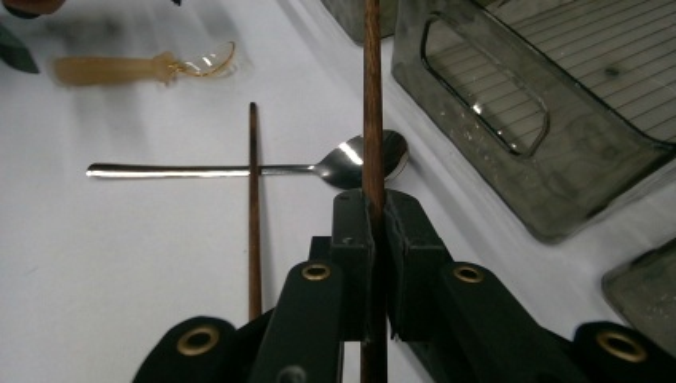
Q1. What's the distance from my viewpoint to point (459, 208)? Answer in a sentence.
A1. The camera's distance to point (459, 208) comes out to 0.18 m.

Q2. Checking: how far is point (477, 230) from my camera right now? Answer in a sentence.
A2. The camera's distance to point (477, 230) comes out to 0.17 m.

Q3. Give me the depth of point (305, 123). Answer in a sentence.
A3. Looking through the camera, point (305, 123) is about 0.22 m away.

